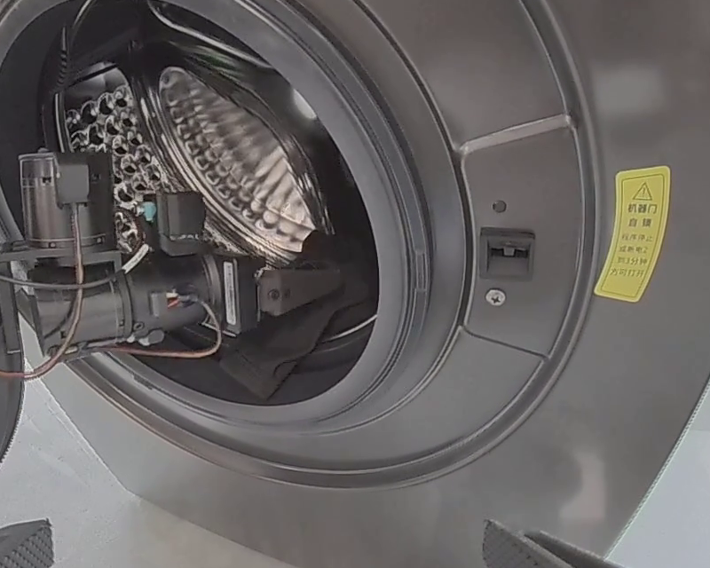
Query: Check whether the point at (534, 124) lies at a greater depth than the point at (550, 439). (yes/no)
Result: no
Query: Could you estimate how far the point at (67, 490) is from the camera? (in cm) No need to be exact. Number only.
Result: 63
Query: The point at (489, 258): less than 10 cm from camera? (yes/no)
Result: no
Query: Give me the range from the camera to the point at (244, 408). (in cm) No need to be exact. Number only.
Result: 34
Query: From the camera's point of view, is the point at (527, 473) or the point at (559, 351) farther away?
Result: point at (527, 473)
